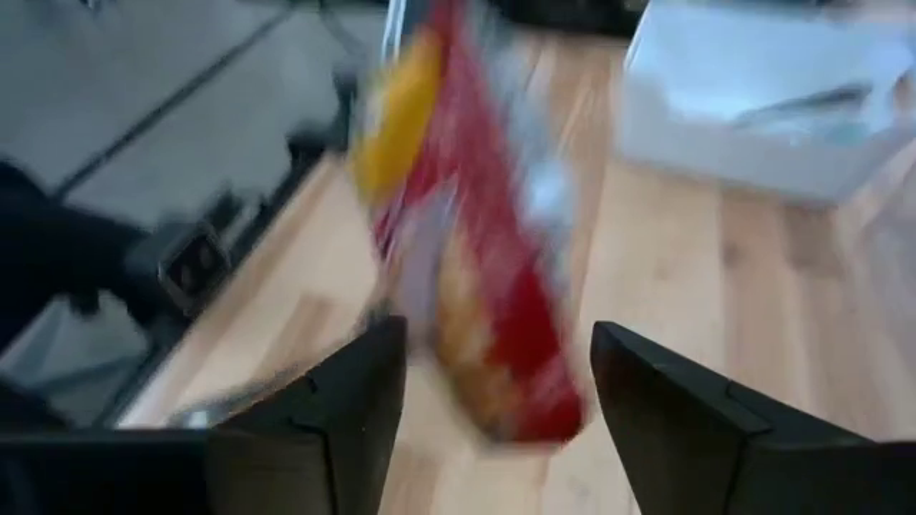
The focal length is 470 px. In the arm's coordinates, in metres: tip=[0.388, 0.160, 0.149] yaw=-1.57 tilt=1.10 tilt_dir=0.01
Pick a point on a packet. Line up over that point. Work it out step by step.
Packet: pixel (473, 245)
Where the gripper would land: (503, 339)
Offset right in the picture ≈ -0.007 m
Offset up in the picture ≈ 0.007 m
Picture right, in the arm's axes = (cos(yaw), sin(yaw)) = (cos(-1.57), sin(-1.57)) = (0.001, -1.000)
Picture up, in the arm's axes = (-sin(yaw), cos(yaw)) = (1.000, 0.001)
Move = offset right * picture right + offset up * picture up = -0.007 * (0.001, -1.000) + 0.007 * (1.000, 0.001) = (0.007, 0.007) m
Goal = tip + move = (0.388, 0.160) + (0.007, 0.007) = (0.395, 0.167) m
Length of the move = sqrt(0.007^2 + 0.007^2) = 0.010 m
Already lined up (within 0.02 m)? 0.010 < 0.02, so yes
